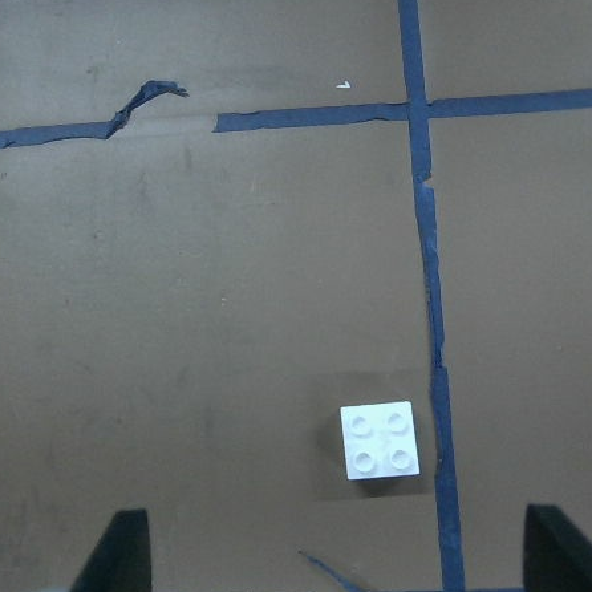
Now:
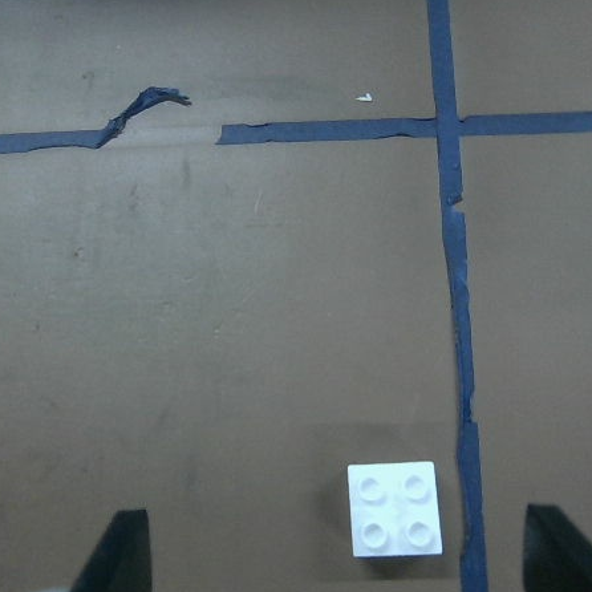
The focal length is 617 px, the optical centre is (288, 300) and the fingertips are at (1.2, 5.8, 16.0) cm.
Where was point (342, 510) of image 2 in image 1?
[336, 443]
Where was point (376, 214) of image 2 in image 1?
[357, 191]
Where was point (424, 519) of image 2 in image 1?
[404, 447]
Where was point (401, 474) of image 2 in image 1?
[384, 412]
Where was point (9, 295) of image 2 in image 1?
[39, 275]
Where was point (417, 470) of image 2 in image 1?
[397, 408]
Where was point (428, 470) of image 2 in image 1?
[406, 408]
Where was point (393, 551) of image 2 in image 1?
[380, 474]
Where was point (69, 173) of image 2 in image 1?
[83, 162]
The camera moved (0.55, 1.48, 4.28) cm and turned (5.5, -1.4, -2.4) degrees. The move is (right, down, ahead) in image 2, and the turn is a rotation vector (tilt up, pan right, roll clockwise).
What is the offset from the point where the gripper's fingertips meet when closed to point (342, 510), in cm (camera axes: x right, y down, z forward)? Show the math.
Same point in image 1: (336, 443)
Lens distortion: small
Without the rotation = (336, 443) rotated by (-5.5, 1.4, 2.4) degrees = (345, 510)
Disparity in x = 345 - 342 = 3 px, too small to triangulate
Depth: about 24.4 cm
Right of the camera = (x - centre x) * depth / focal length = (342 - 288) * 24.4 / 617 = 2.1 cm
Down from the camera = (y - centre y) * depth / focal length = (510 - 300) * 24.4 / 617 = 8.3 cm
Offset = (right, down, depth) - fingertips = (2.1, 8.3, 24.4) - (1.2, 5.8, 16.0) = (0.9, 2.5, 8.4) cm
If I closed now, would that point be between the fingertips? no
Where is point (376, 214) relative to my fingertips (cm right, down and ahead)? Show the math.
Same point in image 1: (357, 191)
Lens distortion: small
Without the rotation = (357, 191) rotated by (-5.5, 1.4, 2.4) degrees = (375, 254)
Disparity in y = 254 - 214 = 40 px
Pixels from centre = 254 - 300 = -46 px
Depth = (focal length * move down - pixels from centre * move ahead) / disparity = (617 * 1.48 - (-46) * 4.28) / 40 = (913.16 - (-196.88)) / 40 = 1110.04 / 40 = 27.8 cm
Right of the camera = (x - centre x) * depth / focal length = (376 - 288) * 27.8 / 617 = 4.0 cm
Down from the camera = (y - centre y) * depth / focal length = (214 - 300) * 27.8 / 617 = -3.9 cm
Offset = (right, down, depth) - fingertips = (4.0, -3.9, 27.8) - (1.2, 5.8, 16.0) = (2.8, -9.7, 11.8) cm
If I closed now, would that point be between the fingertips? no
